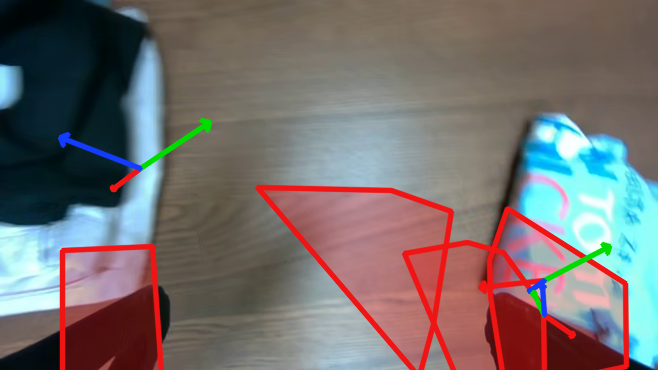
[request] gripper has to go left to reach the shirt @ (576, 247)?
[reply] no
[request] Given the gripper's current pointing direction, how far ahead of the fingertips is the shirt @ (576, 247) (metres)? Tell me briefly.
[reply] Approx. 0.227m.
